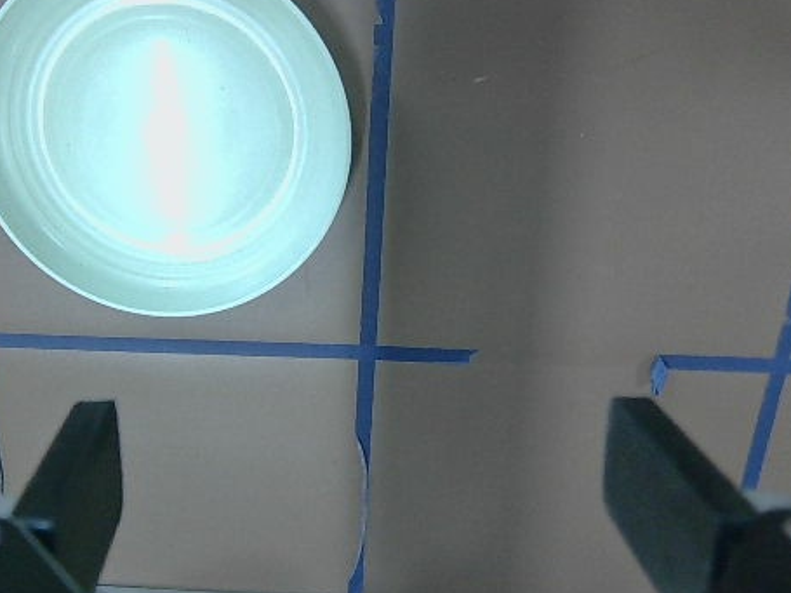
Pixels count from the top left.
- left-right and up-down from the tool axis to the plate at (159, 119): 0.093 m to the left; 0.036 m up.
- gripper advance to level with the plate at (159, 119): 0.280 m.
